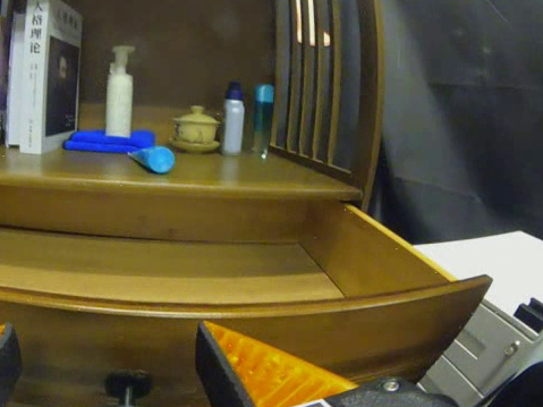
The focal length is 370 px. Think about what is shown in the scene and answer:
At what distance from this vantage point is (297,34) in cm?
61.0

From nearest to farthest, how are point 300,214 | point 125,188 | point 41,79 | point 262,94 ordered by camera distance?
point 125,188 < point 41,79 < point 300,214 < point 262,94

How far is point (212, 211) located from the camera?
0.489 metres

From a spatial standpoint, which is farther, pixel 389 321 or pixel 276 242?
pixel 276 242

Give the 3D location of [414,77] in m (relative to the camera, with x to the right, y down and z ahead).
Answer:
(0.558, -0.463, 1.193)

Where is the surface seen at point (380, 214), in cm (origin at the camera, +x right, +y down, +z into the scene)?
(41.6, 5.3, 134.9)

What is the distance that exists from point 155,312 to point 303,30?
0.580 m

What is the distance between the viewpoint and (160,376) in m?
0.172

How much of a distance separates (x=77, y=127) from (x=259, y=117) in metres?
0.340

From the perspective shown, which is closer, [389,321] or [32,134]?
[389,321]

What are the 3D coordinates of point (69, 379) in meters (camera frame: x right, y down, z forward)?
(-0.095, 0.113, 0.158)

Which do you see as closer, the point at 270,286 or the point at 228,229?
the point at 270,286

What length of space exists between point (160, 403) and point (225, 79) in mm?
654

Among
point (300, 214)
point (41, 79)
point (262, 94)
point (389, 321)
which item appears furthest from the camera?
point (262, 94)

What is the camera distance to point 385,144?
127.6 cm

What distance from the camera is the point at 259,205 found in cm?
50.5

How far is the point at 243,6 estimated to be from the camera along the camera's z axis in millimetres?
658

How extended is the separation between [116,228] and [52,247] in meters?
0.092

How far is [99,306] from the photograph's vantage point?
15.0cm

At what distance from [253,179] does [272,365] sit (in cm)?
33.3

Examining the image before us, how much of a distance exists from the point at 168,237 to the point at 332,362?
0.334 meters

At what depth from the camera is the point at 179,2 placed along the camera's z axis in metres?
0.609

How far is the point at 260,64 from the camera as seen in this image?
708mm
